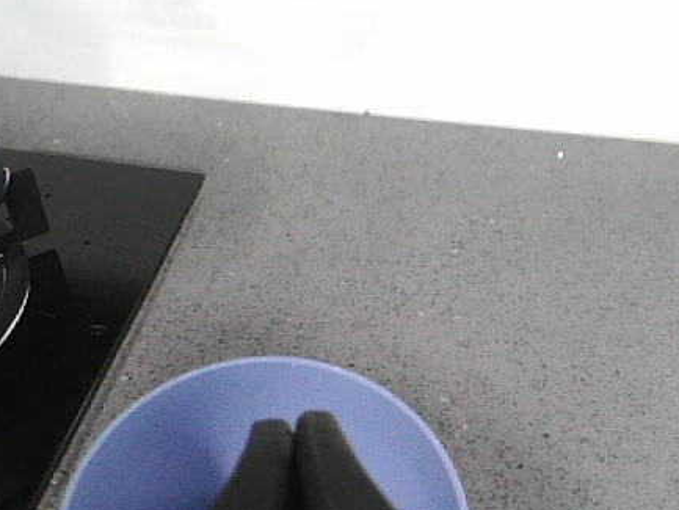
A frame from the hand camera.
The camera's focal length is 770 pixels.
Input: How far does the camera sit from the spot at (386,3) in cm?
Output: 56.4
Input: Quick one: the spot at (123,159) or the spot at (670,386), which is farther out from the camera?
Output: spot at (123,159)
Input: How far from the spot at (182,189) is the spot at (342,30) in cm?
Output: 17.3
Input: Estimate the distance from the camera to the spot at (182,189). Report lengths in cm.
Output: 52.9
